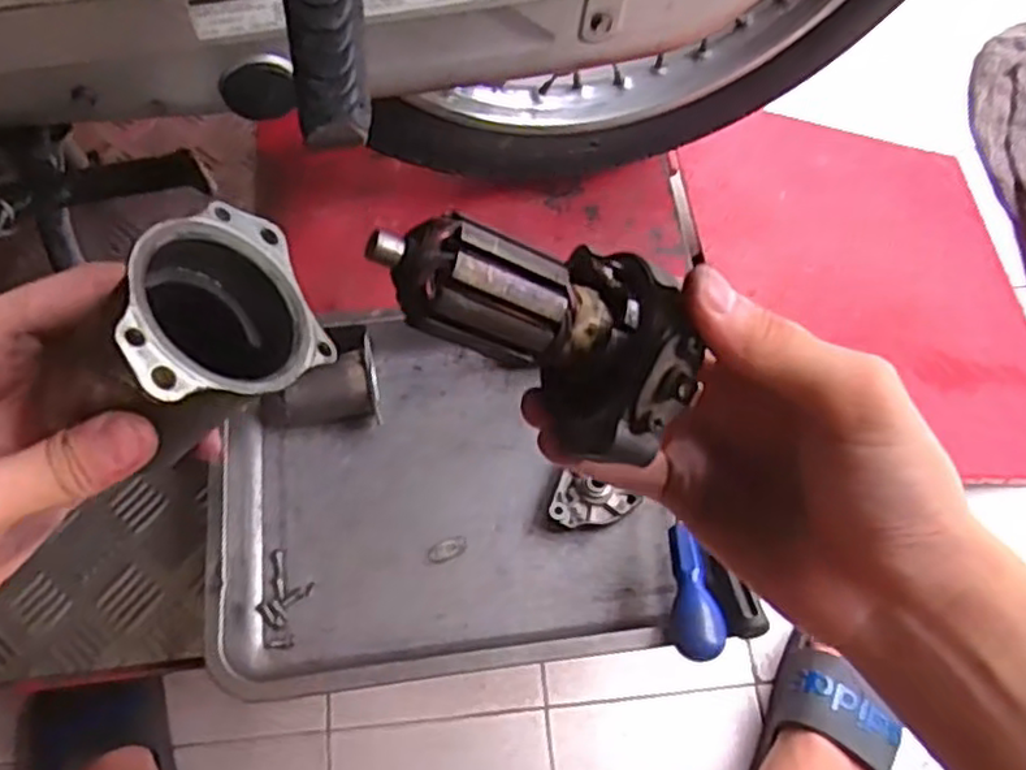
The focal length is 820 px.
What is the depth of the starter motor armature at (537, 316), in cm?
23.9
